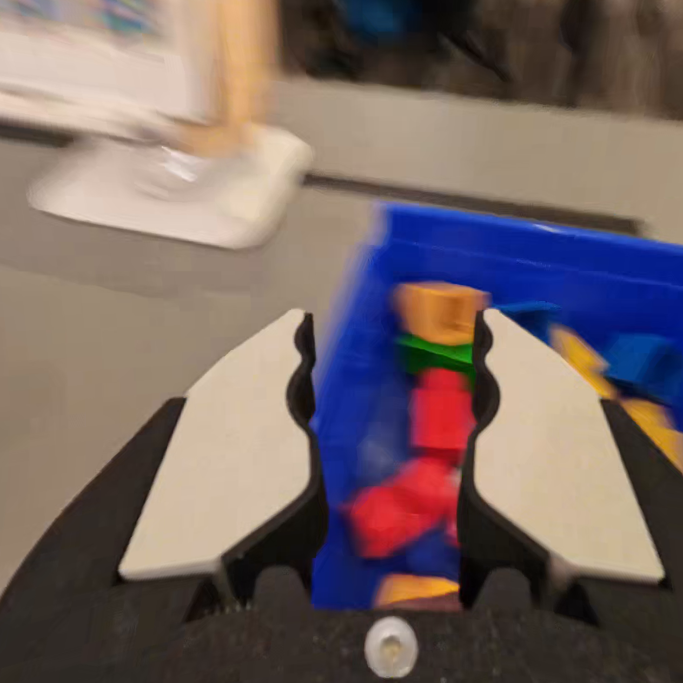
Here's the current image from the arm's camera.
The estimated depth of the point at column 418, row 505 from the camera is 0.23 metres.
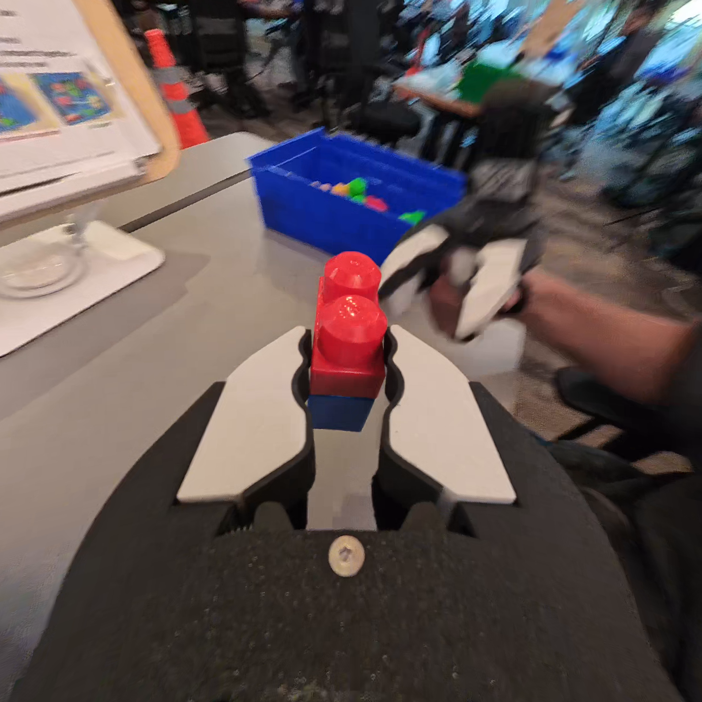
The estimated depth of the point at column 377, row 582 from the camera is 0.05 metres.
